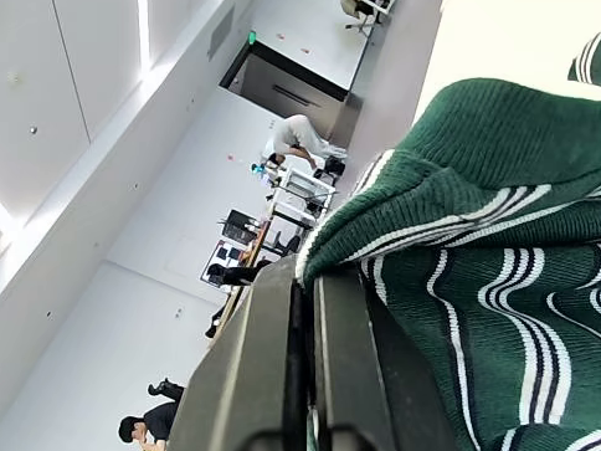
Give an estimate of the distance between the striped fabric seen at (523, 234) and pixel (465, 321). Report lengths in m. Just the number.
0.025
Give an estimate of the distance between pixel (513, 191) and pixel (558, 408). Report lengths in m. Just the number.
0.055
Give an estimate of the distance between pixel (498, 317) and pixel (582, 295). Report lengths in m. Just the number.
0.025
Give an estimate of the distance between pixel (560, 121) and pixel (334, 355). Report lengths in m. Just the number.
0.063
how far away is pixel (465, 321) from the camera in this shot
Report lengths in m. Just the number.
0.096
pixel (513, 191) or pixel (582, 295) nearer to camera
pixel (513, 191)
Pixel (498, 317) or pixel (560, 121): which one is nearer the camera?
pixel (560, 121)
